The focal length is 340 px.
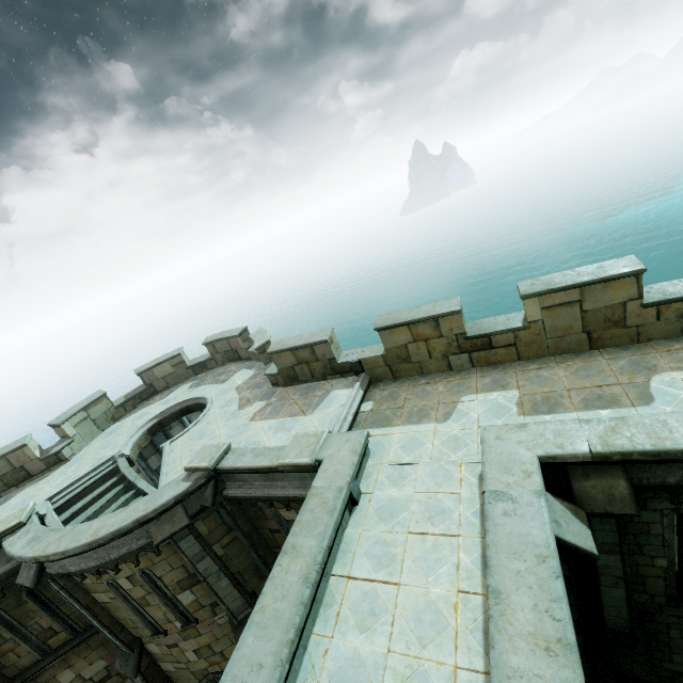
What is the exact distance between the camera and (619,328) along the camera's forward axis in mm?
7766

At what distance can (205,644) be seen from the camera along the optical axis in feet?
33.8

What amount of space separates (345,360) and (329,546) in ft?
19.1

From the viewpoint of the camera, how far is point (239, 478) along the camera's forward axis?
902cm

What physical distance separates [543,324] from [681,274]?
6170 cm

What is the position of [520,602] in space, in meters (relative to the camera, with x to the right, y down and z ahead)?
(2.04, 2.97, 3.89)

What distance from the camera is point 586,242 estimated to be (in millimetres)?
70188

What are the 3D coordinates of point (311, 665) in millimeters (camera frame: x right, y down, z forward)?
(-413, 4394, 4633)

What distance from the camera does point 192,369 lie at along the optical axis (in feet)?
55.8

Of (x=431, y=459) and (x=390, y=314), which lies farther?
(x=390, y=314)

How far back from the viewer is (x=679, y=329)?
740 cm

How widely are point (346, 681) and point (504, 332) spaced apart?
292 inches

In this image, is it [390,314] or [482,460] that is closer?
[482,460]

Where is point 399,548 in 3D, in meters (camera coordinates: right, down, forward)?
(0.96, 3.39, 5.61)

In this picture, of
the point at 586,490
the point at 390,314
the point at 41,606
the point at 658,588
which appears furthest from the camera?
the point at 41,606

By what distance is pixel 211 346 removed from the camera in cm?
1648

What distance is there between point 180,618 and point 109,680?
561 cm

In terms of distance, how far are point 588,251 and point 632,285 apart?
7309 centimetres

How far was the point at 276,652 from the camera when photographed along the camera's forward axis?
4395mm

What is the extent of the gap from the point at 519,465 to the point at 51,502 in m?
13.9

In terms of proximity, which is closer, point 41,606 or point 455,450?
point 455,450

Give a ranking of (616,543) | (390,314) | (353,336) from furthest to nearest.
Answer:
(353,336) > (390,314) > (616,543)

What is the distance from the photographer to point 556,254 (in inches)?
2714
